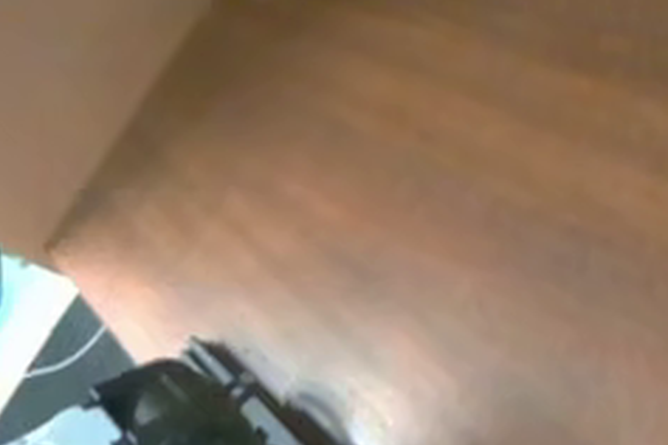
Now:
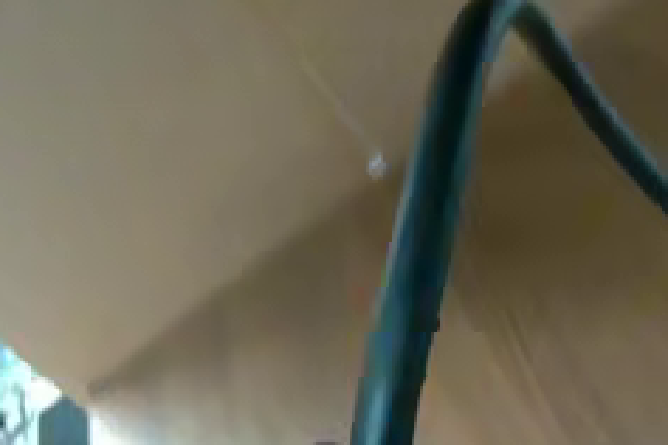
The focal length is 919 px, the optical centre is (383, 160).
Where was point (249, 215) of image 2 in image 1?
[135, 36]
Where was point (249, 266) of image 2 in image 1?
[151, 85]
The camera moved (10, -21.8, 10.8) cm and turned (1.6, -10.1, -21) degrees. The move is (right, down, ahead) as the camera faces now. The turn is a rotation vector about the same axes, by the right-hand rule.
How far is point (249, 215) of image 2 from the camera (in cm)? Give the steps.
Match in image 1: (135, 36)
Lens distortion: small
Without the rotation = (135, 36) rotated by (-1.6, 10.1, 21) degrees = (354, 15)
Parallax in y = 15 - 215 = -200 px
Pixels from centre = 15 - 160 = -145 px
Depth = (focal length · move down - pixels from centre · move ahead) / parallax = (919 · (-21.8) - (-145) · 10.8) / (-200) = (-20034.2 - (-1566)) / (-200) = -18468.2 / (-200) = 92.3 cm
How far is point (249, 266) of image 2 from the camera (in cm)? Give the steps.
Match in image 1: (151, 85)
Lens distortion: small
Without the rotation = (151, 85) rotated by (-1.6, 10.1, 21) degrees = (351, 65)
Parallax in y = 65 - 266 = -201 px
Pixels from centre = 65 - 160 = -95 px
Depth = (focal length · move down - pixels from centre · move ahead) / parallax = (919 · (-21.8) - (-95) · 10.8) / (-201) = (-20034.2 - (-1026)) / (-201) = -19008.2 / (-201) = 94.6 cm
